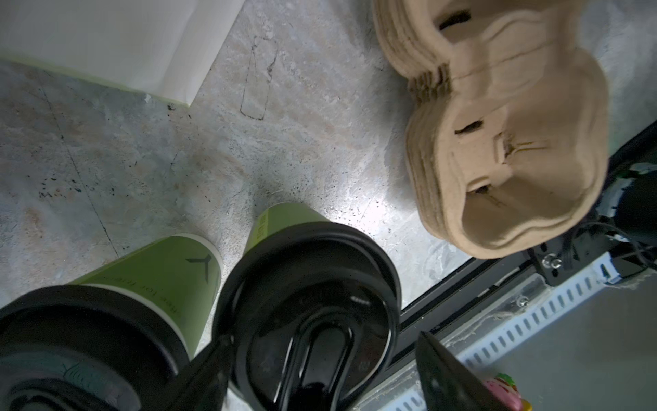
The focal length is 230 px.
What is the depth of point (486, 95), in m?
0.122
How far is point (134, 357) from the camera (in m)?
0.100
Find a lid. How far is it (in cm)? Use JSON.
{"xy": [309, 313], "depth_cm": 8.7}
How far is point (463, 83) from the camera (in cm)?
12.1
